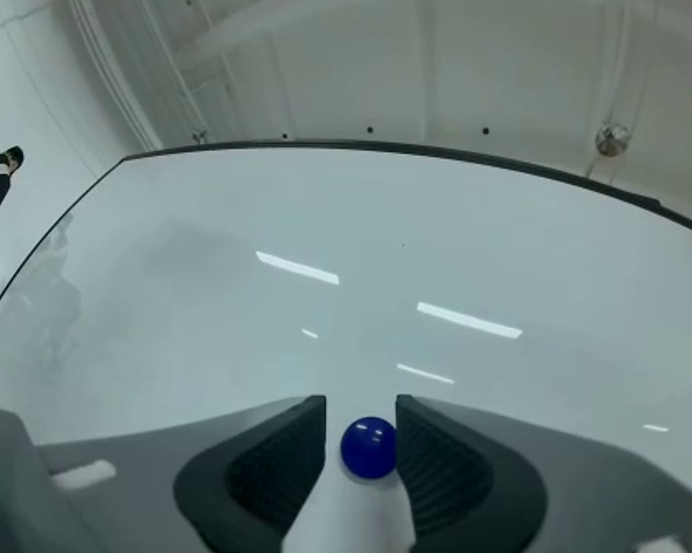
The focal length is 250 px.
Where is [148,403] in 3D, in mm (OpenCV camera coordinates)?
(-140, 89, 141)

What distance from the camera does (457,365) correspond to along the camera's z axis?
128 millimetres

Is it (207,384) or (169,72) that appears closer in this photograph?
(207,384)

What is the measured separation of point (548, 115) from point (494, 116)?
45.4cm

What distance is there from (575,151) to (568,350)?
98.53 inches

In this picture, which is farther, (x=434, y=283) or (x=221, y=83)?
(x=221, y=83)

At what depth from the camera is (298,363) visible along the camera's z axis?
14.5cm

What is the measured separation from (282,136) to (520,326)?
10.069 ft

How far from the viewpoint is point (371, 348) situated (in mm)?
143

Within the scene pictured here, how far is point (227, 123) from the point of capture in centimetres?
267.2

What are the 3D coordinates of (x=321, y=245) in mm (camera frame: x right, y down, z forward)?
(-19, -24, 198)

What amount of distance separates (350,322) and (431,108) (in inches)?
91.81

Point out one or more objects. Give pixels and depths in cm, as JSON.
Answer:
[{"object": "blue magnet", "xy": [368, 451], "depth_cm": 10.6}]

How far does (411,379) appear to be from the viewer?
129 millimetres

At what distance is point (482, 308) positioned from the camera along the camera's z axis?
145 mm

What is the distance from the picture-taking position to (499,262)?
16.2 centimetres

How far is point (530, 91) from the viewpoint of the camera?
4.502 ft

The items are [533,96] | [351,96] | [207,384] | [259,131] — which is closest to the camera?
[207,384]
